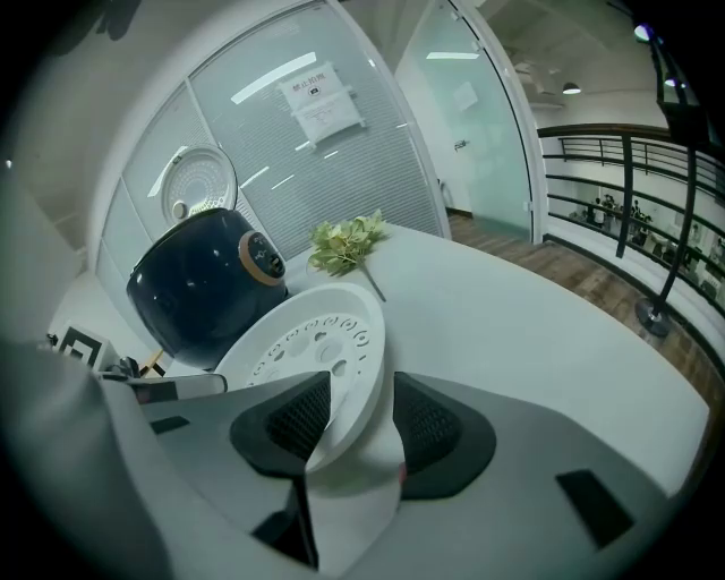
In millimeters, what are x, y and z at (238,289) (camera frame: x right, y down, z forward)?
(-177, 1, 214)

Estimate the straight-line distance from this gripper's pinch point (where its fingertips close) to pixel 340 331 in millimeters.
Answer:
63

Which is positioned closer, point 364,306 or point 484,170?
point 364,306

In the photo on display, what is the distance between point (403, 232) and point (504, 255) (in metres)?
1.43

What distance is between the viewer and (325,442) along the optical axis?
3.27 inches

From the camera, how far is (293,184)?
2.902 ft

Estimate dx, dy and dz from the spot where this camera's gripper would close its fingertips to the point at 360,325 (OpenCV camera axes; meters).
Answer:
(0.006, -0.019, 0.049)

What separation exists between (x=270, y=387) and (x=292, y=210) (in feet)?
3.61

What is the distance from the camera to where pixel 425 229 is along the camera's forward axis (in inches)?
42.78

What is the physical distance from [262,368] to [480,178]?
2233mm

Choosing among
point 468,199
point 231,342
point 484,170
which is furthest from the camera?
point 468,199

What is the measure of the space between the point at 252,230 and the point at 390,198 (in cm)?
92.6

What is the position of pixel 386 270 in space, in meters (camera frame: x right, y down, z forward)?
(0.040, -0.030, 0.273)

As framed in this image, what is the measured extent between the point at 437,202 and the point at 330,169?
2.289 feet

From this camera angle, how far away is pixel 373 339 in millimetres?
118

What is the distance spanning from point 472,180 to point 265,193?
6.749 ft

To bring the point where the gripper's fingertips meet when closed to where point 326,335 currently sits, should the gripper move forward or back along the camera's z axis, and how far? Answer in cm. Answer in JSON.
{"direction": "forward", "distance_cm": 6.7}

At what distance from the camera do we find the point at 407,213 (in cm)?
102.8

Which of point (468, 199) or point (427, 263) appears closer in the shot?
point (427, 263)

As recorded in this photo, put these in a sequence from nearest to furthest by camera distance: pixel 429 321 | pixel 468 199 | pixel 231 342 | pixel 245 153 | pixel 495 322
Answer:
pixel 495 322 < pixel 429 321 < pixel 231 342 < pixel 245 153 < pixel 468 199

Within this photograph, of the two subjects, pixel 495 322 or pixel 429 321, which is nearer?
pixel 495 322

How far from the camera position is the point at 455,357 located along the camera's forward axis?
11.7cm

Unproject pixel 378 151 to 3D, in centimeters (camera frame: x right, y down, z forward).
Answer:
(9.9, -79.7, 83.3)

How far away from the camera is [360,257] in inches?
13.55

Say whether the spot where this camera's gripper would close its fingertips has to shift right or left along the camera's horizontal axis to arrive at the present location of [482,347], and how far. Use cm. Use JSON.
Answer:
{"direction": "right", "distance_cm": 9.9}

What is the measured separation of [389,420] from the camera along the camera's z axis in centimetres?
10.1

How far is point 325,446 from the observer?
8.0 centimetres
